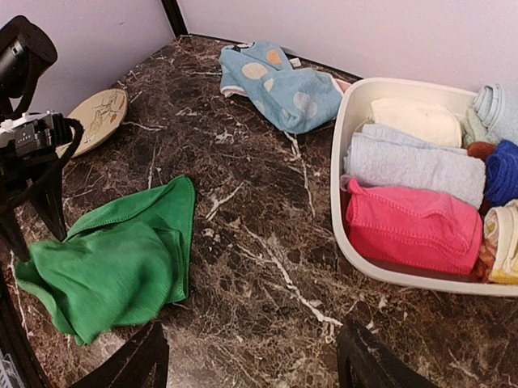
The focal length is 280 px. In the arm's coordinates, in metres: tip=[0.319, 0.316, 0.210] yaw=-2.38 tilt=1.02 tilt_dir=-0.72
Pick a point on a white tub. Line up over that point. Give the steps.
White tub: at (354, 108)
Where the gripper would land: (281, 346)
Offset right in the picture ≈ 0.114 m
Offset up in the picture ≈ 0.263 m
Picture right, in the arm's axes = (cos(yaw), sin(yaw)) = (cos(-2.38), sin(-2.38)) = (-0.724, -0.690)
Picture up, in the arm's axes = (-sin(yaw), cos(yaw)) = (0.690, -0.724)
Move = offset right × picture right + offset up × picture up = 0.114 × (-0.724, -0.690) + 0.263 × (0.690, -0.724) = (0.099, -0.269) m
New position = tip + move = (0.319, 0.316) + (0.099, -0.269) = (0.418, 0.047) m
Distance to move = √(0.099² + (-0.269)²) = 0.287 m
Lined up already (within 0.02 m)? 0.287 ≥ 0.02, so no
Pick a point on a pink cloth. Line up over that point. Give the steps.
Pink cloth: at (426, 229)
Where the gripper would land: (281, 346)
Offset right in the picture ≈ 0.149 m
Offset up in the picture ≈ 0.088 m
Picture right, in the arm's axes = (cos(yaw), sin(yaw)) = (cos(-2.38), sin(-2.38)) = (-0.724, -0.690)
Picture up, in the arm's axes = (-sin(yaw), cos(yaw)) = (0.690, -0.724)
Move = offset right × picture right + offset up × picture up = 0.149 × (-0.724, -0.690) + 0.088 × (0.690, -0.724) = (-0.047, -0.167) m
New position = tip + move = (0.319, 0.316) + (-0.047, -0.167) = (0.272, 0.149) m
Distance to move = √((-0.047)² + (-0.167)²) = 0.173 m
Lined up already (within 0.02 m)? 0.173 ≥ 0.02, so no
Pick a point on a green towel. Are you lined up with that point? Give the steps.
Green towel: at (119, 266)
Where the gripper would land: (281, 346)
Offset right in the picture ≈ -0.155 m
Offset up in the picture ≈ 0.069 m
Picture right, in the arm's axes = (cos(yaw), sin(yaw)) = (cos(-2.38), sin(-2.38)) = (-0.724, -0.690)
Picture up, in the arm's axes = (-sin(yaw), cos(yaw)) = (0.690, -0.724)
Move = offset right × picture right + offset up × picture up = -0.155 × (-0.724, -0.690) + 0.069 × (0.690, -0.724) = (0.160, 0.057) m
New position = tip + move = (0.319, 0.316) + (0.160, 0.057) = (0.479, 0.373) m
Distance to move = √(0.160² + 0.057²) = 0.170 m
Lined up (within 0.02 m)? 0.170 ≥ 0.02, so no
